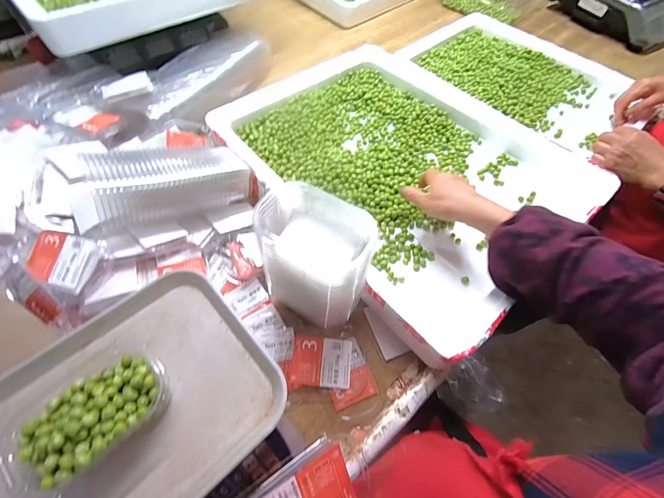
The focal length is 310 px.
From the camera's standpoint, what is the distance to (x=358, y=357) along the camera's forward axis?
0.435m

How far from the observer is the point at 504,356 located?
1158mm

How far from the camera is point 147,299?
0.362 meters

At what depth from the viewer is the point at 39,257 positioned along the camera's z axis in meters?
0.391

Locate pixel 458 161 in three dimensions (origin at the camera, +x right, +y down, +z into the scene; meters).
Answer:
(0.239, -0.165, 0.586)

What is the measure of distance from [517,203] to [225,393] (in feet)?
1.788

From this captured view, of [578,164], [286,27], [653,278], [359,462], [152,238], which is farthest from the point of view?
[286,27]

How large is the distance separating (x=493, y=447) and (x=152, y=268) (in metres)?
0.525

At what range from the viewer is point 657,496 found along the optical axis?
0.139m

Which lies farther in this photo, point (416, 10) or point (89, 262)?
point (416, 10)

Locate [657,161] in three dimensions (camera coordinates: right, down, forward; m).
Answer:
(0.547, -0.148, 0.521)

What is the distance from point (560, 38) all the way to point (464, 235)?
38.23 inches

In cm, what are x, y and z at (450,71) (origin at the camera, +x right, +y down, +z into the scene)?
(29.2, -43.7, 76.4)

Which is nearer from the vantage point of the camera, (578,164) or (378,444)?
(378,444)

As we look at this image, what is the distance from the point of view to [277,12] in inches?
37.12

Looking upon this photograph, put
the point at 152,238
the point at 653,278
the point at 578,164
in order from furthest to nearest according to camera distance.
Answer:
the point at 578,164 → the point at 152,238 → the point at 653,278

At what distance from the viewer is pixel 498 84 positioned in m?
0.716

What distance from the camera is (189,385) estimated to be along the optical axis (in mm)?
325

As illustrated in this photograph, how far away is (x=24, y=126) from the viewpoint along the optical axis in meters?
0.495

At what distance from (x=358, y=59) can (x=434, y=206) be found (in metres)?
0.513

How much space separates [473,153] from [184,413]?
24.69 inches

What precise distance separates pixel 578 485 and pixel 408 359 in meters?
0.279

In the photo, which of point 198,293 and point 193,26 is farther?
point 193,26
